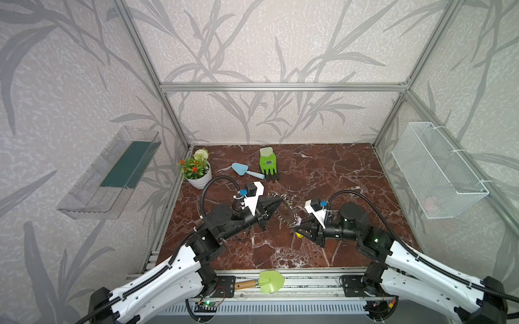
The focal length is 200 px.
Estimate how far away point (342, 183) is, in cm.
106.1
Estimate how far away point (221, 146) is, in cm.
123.2
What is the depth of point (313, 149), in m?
1.218
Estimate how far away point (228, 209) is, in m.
0.506
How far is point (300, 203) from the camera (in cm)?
97.9
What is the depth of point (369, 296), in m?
0.728
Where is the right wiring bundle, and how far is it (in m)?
(378, 310), 0.736 m
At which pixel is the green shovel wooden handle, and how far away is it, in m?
(268, 282), 0.751 m
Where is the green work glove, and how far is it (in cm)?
(268, 160), 113.8 cm
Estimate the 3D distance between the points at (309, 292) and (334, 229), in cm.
31.5
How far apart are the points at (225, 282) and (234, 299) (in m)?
0.067
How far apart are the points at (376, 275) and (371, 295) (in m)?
0.133
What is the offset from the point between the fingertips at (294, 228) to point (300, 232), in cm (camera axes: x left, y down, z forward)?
-1.8, 1.0, -1.7
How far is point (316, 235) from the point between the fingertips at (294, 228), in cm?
8.2
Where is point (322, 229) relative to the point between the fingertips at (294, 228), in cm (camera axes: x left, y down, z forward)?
-7.8, -1.9, -7.4
